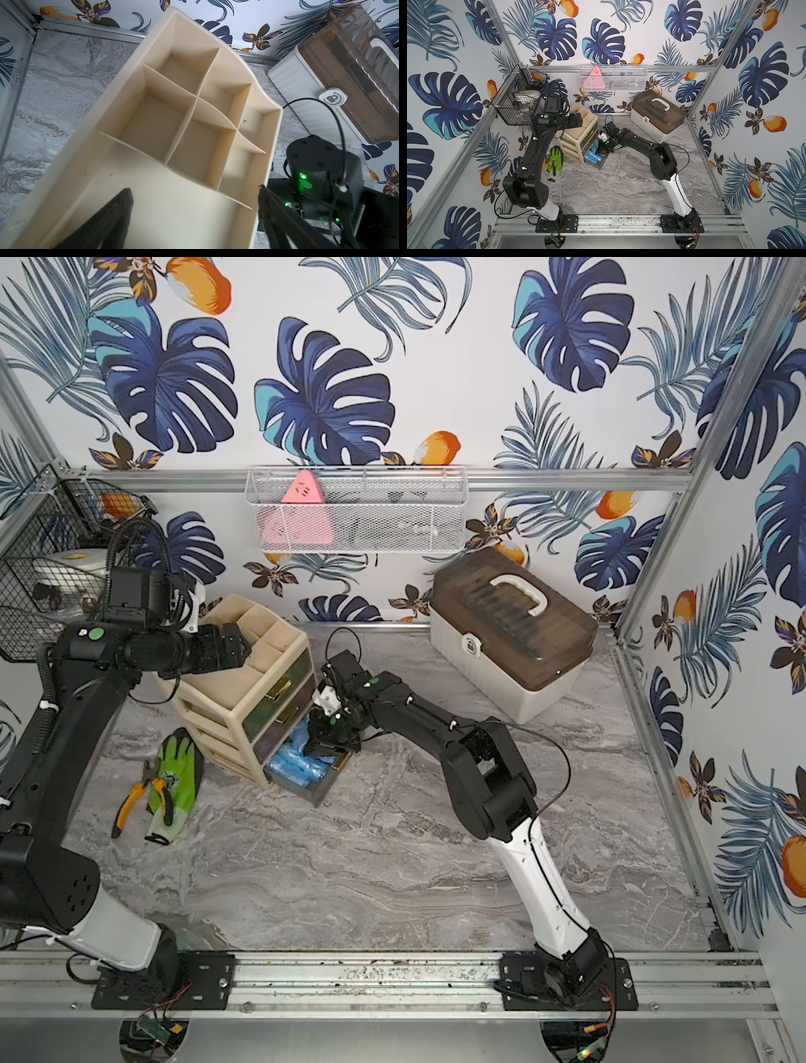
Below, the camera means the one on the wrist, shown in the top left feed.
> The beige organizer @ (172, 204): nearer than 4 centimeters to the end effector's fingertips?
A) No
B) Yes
A)
